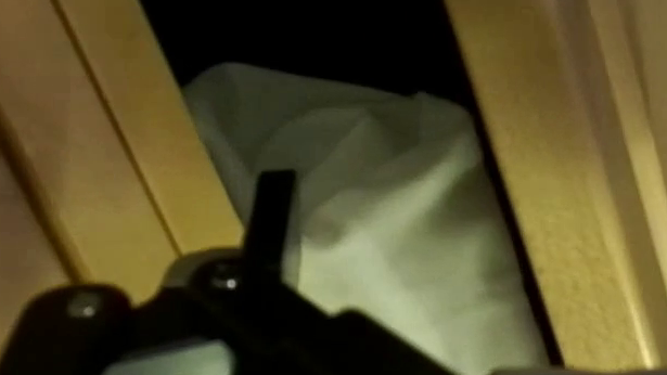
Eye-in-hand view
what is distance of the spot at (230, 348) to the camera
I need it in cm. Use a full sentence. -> Seen from the camera, the spot at (230, 348) lies at a depth of 10.6 cm.
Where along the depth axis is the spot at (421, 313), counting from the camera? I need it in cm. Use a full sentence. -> In camera coordinates, the spot at (421, 313) has a depth of 18.5 cm.
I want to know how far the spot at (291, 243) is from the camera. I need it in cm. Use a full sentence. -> The spot at (291, 243) has a depth from the camera of 13.4 cm.
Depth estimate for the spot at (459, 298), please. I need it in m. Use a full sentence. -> The range from the camera to the spot at (459, 298) is 0.185 m.
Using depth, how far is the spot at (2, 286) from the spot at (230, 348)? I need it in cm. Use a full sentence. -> The actual distance between the spot at (2, 286) and the spot at (230, 348) is close to 4.7 cm.
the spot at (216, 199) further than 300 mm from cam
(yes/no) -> no
